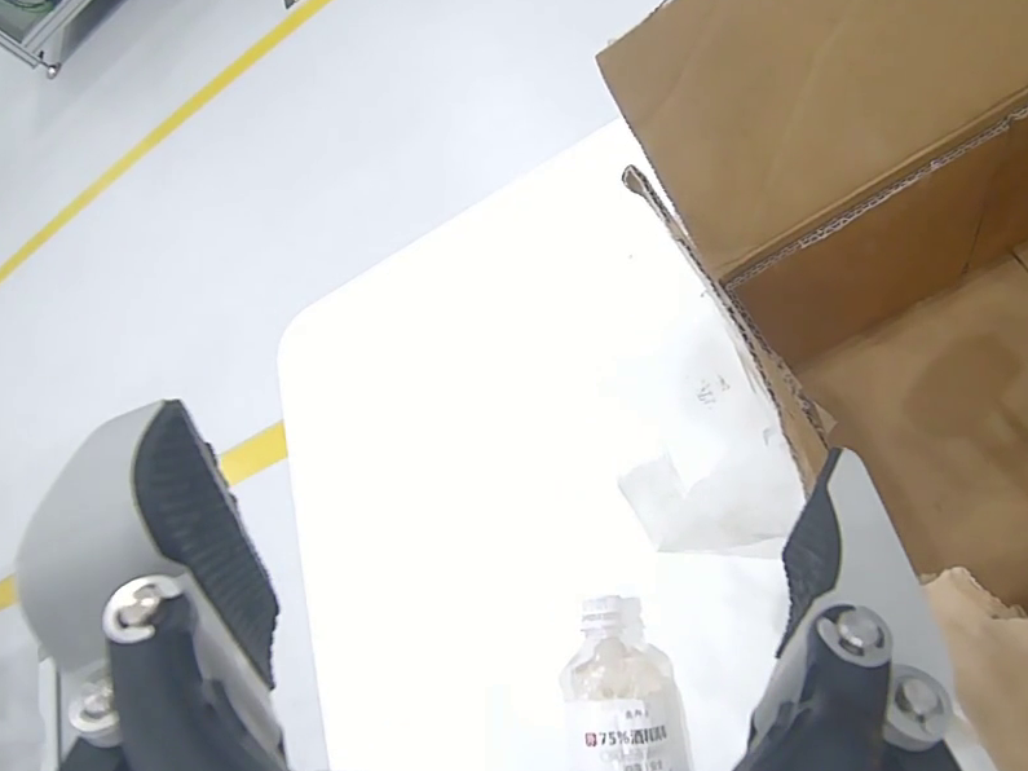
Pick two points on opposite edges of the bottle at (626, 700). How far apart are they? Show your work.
Physical span: about 8.1 cm
Endpoints: (565, 709), (678, 693)
Apparent span = sqrt((678 - 565)^2 + (709 - 693)^2) = 114 px
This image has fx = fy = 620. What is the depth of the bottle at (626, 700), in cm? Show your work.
Distance = focal length * physical span / apparent span = 620 * 8.1 / 114 = 44.1 cm
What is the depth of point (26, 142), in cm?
280.7
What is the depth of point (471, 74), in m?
1.590
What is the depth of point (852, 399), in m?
0.410
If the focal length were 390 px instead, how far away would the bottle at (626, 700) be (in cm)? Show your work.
Distance = focal length * physical span / apparent span = 390 * 8.1 / 114 = 27.7 cm
